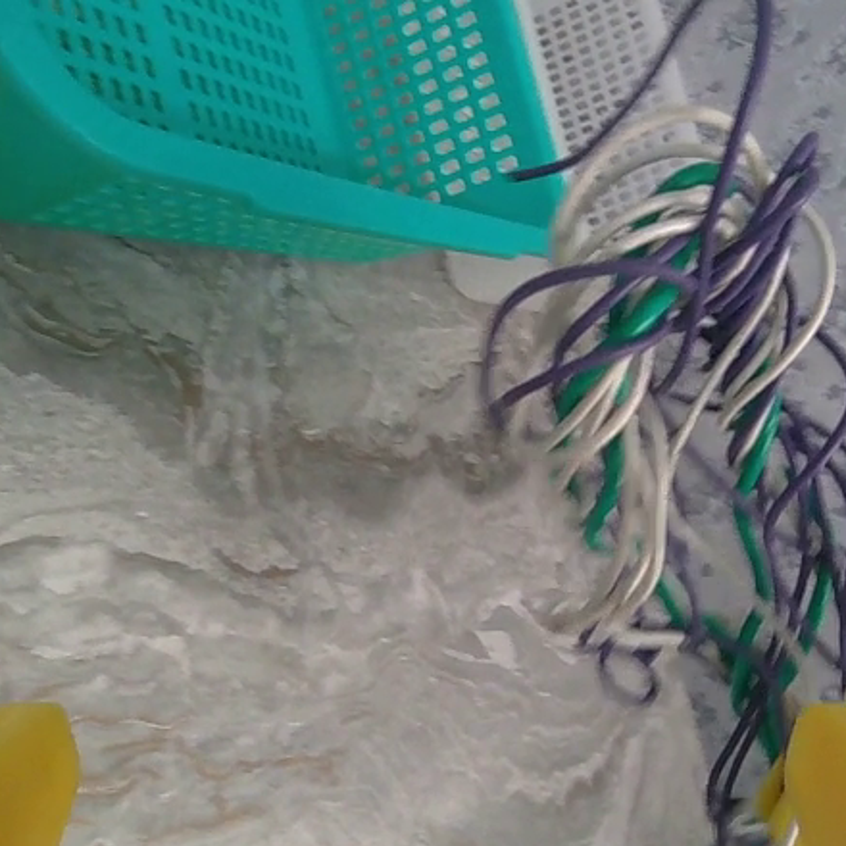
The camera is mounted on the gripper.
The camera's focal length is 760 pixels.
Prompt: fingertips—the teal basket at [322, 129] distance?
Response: 0.365m

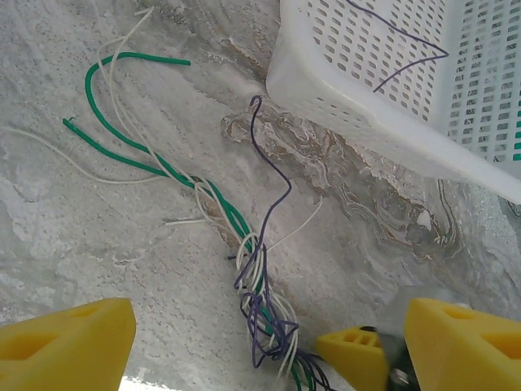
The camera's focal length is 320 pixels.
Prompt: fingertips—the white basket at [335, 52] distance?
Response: 0.252m

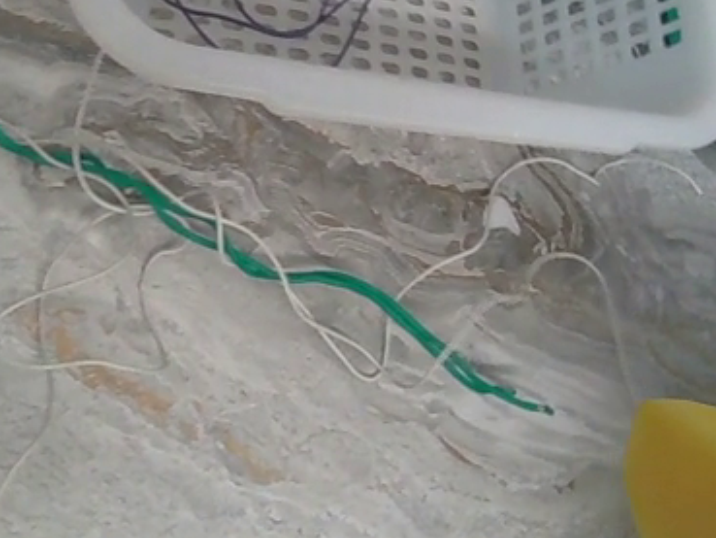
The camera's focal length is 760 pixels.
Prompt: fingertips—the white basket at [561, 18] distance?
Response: 0.318m

